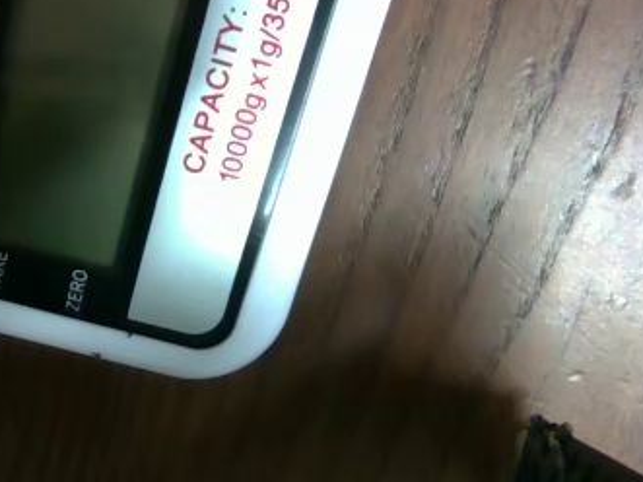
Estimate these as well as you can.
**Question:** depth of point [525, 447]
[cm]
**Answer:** 10.5

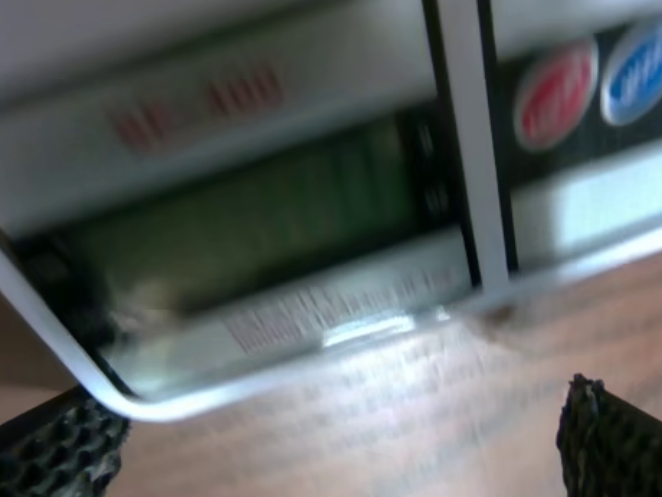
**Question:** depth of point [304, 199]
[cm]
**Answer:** 7.1

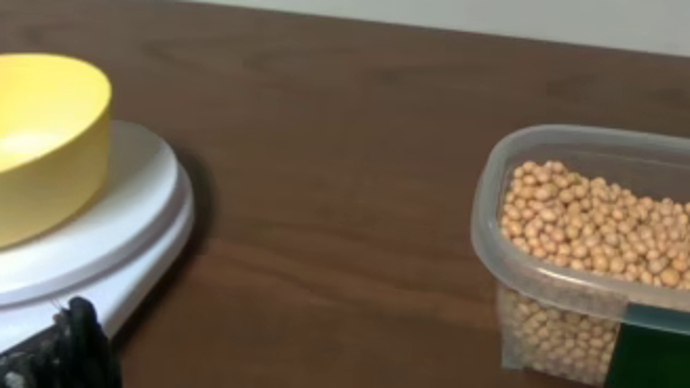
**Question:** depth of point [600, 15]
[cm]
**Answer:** 54.1

